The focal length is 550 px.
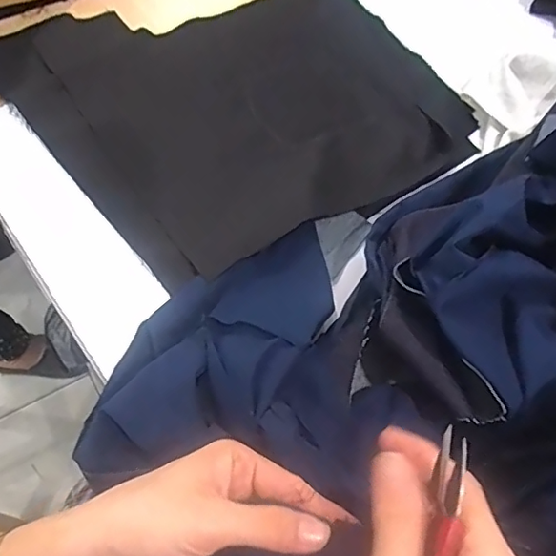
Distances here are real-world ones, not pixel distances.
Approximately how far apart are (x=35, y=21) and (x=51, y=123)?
0.646ft

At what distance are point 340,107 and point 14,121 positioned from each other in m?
0.358

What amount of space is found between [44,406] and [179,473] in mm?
1045

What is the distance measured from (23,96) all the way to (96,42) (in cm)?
13.0

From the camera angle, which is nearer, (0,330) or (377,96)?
(377,96)

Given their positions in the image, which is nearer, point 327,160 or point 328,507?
point 328,507

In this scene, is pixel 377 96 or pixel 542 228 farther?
pixel 377 96

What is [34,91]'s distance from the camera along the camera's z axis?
1.978ft

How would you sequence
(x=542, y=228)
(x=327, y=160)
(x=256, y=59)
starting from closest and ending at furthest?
(x=542, y=228)
(x=327, y=160)
(x=256, y=59)

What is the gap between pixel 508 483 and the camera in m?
0.403

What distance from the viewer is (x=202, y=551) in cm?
24.0

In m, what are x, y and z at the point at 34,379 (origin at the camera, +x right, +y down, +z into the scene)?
(-0.537, 0.224, 1.189)

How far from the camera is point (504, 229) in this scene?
1.369 feet

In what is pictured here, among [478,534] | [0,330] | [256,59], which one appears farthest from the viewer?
[0,330]

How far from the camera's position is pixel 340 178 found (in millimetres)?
582

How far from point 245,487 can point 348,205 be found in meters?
0.354

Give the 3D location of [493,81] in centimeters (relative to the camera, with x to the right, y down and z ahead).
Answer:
(24.3, -22.1, 63.1)

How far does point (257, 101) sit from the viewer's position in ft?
2.094

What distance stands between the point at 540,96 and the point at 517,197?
0.971ft

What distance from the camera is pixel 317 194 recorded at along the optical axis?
0.564m

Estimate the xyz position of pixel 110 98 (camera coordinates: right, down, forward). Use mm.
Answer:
(-190, -203, 624)

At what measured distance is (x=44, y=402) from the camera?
1.181 m

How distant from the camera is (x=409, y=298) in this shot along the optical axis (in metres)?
0.451
